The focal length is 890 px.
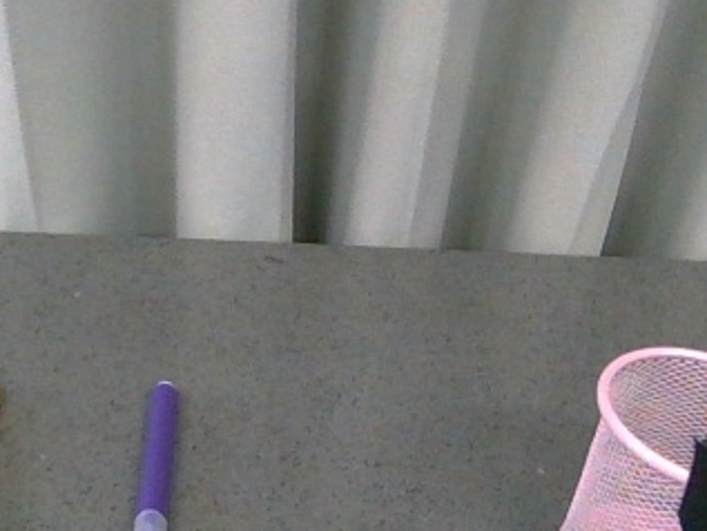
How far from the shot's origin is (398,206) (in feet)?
2.188

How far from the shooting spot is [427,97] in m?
0.620

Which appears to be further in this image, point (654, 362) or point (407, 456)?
point (407, 456)

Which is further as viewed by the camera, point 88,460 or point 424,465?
point 424,465

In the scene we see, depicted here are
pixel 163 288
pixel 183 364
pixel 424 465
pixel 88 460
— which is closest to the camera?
pixel 88 460

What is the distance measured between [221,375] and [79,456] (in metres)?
0.103

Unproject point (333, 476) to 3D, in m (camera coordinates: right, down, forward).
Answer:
(-0.011, 0.108, 0.458)

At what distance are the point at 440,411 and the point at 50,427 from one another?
8.59 inches

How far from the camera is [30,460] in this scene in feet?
1.437

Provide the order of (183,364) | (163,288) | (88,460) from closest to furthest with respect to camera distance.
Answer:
(88,460) → (183,364) → (163,288)

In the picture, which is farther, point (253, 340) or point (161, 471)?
point (253, 340)

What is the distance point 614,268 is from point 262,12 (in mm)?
326

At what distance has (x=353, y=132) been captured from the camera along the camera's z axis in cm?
64.7

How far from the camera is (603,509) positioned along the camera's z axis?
15.26 inches

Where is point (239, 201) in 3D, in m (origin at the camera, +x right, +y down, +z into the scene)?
(-0.084, -0.046, 0.645)

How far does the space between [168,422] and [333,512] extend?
0.326 feet

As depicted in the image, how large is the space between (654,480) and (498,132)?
372mm

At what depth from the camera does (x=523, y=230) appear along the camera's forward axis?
2.315ft

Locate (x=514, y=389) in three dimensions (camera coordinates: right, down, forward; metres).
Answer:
(0.093, 0.074, 0.544)

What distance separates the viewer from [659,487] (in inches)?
14.09

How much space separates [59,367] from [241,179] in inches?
7.84

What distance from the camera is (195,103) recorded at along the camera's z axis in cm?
61.1

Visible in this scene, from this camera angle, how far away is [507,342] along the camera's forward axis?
58.8 cm
